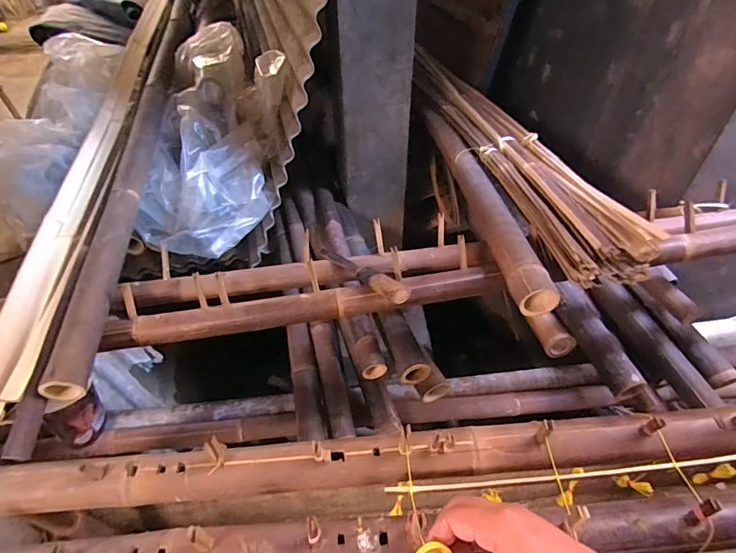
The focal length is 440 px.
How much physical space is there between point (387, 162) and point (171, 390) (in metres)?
1.466

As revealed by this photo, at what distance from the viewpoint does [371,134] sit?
128.5 centimetres

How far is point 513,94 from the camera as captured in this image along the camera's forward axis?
5.888 ft

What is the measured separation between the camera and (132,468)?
24.89 inches

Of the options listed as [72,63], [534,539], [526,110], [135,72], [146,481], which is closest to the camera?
[534,539]

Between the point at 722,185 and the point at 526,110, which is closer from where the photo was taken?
the point at 722,185

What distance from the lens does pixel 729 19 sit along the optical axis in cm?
99.8

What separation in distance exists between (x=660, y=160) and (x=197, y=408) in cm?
155.3

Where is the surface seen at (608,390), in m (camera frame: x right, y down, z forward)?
(0.675, 0.319, 1.227)

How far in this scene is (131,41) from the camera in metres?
1.642

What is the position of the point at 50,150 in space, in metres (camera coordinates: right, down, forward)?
(-0.893, -0.353, 1.229)

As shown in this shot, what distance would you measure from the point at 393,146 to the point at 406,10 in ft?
1.171

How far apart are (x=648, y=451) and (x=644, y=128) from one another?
1068 millimetres

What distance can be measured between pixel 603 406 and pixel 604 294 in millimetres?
331

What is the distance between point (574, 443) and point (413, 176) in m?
1.196

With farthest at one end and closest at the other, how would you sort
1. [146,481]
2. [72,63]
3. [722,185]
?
[72,63]
[722,185]
[146,481]

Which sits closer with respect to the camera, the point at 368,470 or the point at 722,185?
the point at 368,470

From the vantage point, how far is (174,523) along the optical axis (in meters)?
1.304

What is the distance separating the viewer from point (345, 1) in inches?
41.53

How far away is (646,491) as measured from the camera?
2.928ft

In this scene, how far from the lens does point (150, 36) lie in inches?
64.16

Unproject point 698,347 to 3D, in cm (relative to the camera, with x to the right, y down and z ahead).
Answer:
(91.5, 19.6, 121.3)

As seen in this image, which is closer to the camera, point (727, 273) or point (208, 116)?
point (208, 116)
